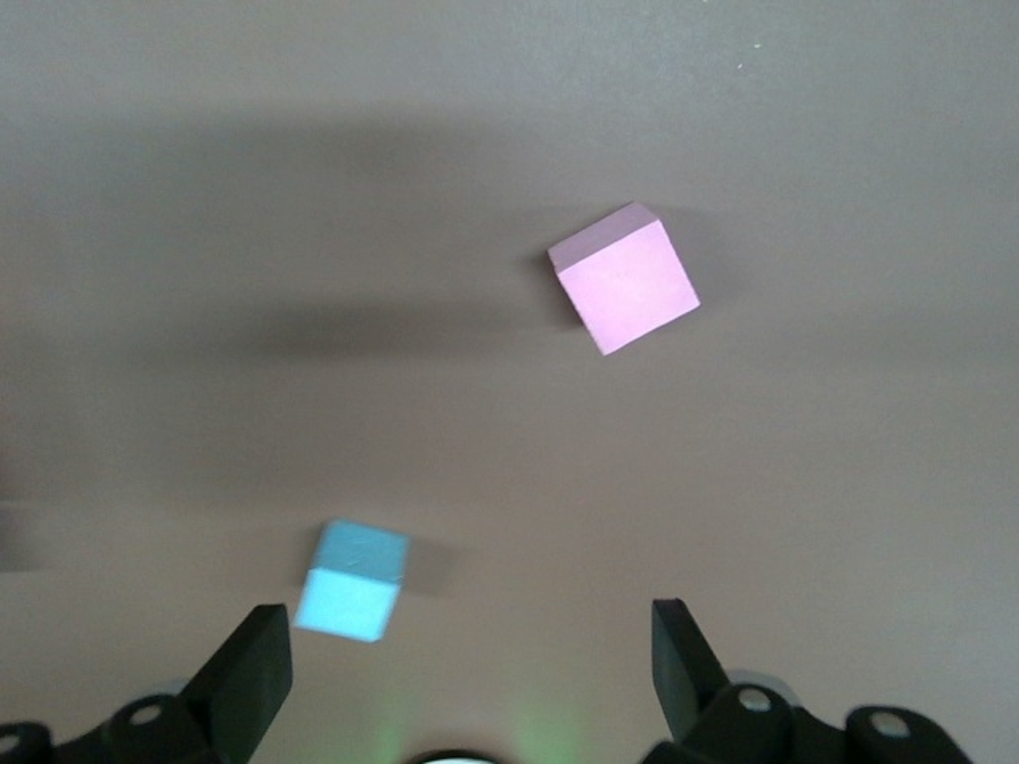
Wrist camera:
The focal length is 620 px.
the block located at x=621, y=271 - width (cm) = 6.3
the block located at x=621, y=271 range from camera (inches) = 13.7
